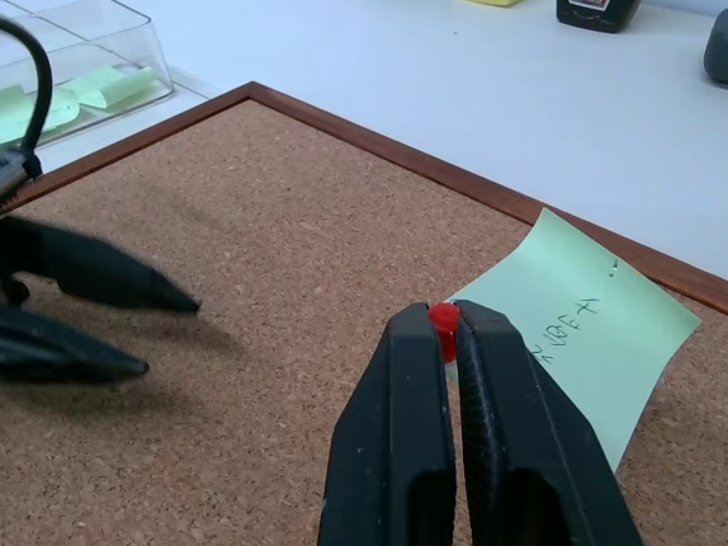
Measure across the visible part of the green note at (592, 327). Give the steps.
Physical span ≈ 5.9 cm
Opposite edges: (517, 248), (652, 390)
Span in the image = sqrt((652 - 517)^2 + (390 - 248)^2) = 196 px
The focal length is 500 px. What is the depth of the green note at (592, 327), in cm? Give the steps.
Depth = focal length * physical span / span in the image = 500 * 5.9 / 196 = 15.1 cm
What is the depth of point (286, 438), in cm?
17.3
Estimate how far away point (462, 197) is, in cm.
26.8
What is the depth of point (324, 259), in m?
0.237
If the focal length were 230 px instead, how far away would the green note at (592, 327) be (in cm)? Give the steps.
Depth = focal length * physical span / span in the image = 230 * 5.9 / 196 = 6.9 cm
